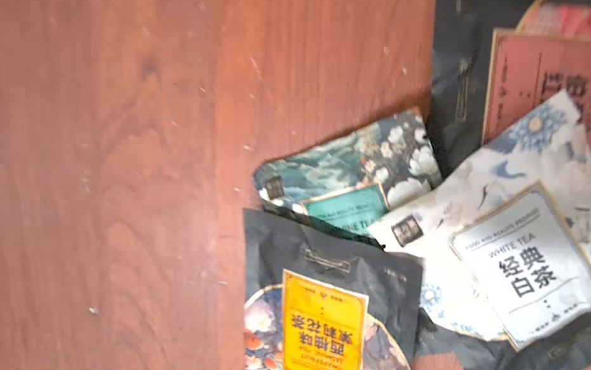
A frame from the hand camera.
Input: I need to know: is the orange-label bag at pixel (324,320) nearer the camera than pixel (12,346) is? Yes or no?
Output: yes
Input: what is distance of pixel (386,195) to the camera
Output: 146 mm
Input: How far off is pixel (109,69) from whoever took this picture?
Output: 203 mm
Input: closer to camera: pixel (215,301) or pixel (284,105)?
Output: pixel (284,105)
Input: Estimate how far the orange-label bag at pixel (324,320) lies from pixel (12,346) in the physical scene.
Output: 196 mm
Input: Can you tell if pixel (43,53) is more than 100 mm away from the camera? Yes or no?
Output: yes
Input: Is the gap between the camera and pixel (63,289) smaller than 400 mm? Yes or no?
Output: yes
